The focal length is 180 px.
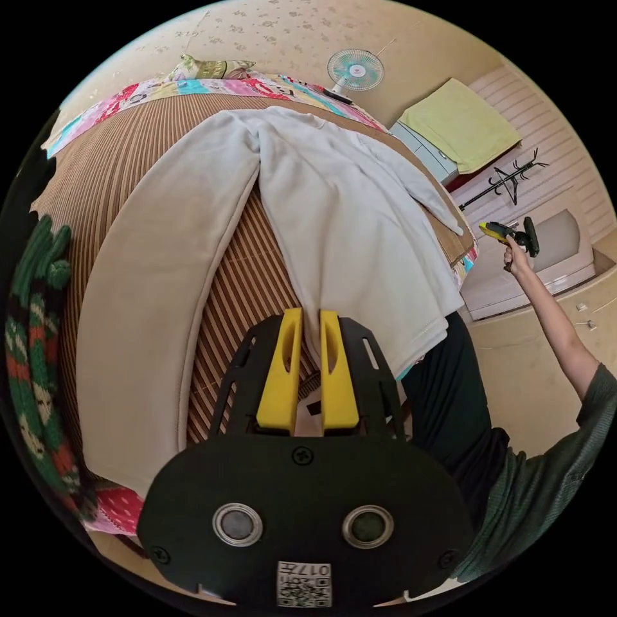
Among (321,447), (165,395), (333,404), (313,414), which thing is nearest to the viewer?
(321,447)

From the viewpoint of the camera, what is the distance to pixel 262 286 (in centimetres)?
17.2

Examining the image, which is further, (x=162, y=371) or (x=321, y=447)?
(x=162, y=371)

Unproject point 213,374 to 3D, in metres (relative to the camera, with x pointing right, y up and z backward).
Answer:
(-0.081, -0.049, -0.131)

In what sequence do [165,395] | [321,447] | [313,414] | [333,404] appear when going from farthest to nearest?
[313,414], [165,395], [333,404], [321,447]

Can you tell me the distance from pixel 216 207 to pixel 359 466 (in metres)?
0.243

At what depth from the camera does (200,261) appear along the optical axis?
0.147 m

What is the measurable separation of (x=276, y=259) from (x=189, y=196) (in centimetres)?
13.8

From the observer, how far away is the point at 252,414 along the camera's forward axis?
6.3 cm

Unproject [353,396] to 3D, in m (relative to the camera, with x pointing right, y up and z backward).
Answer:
(0.018, -0.035, -0.071)

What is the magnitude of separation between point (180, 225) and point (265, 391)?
0.618ft

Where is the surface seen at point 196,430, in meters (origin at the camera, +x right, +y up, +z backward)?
(-0.094, -0.095, -0.111)

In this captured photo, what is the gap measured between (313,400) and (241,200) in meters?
0.230

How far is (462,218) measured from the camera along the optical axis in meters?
0.731

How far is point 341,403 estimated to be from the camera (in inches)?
2.68

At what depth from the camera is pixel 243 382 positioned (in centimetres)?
7.5

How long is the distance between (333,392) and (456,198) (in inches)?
107.82

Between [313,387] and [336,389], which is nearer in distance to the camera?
[336,389]

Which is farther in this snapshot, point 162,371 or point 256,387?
point 162,371

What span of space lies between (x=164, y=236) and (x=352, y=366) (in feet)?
0.671

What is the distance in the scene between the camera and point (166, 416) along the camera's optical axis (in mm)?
94

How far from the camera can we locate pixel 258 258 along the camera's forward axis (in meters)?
0.179

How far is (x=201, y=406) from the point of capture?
0.395 feet
